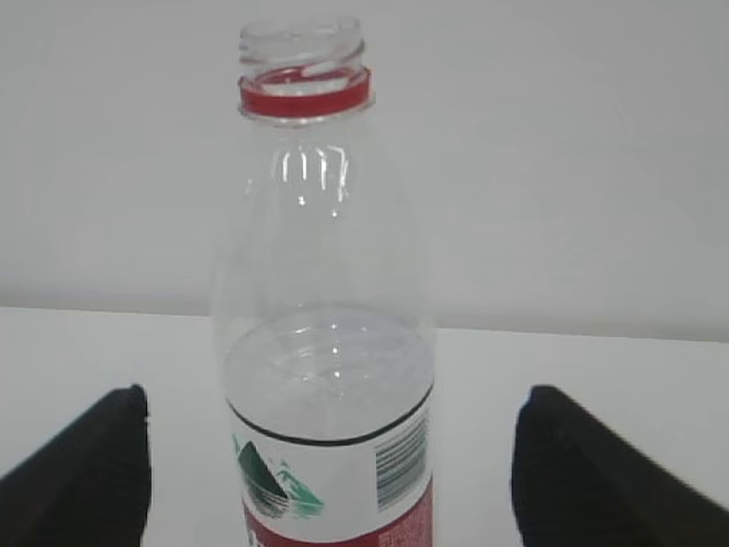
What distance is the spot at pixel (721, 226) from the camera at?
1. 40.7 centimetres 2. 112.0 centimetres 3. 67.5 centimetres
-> 1
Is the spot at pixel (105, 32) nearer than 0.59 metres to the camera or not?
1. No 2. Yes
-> 2
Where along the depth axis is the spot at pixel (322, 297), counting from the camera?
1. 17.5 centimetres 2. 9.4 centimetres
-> 1
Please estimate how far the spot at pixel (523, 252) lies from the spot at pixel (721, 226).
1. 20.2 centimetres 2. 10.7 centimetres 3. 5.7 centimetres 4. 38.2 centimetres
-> 2
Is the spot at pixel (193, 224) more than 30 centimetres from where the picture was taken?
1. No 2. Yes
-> 2
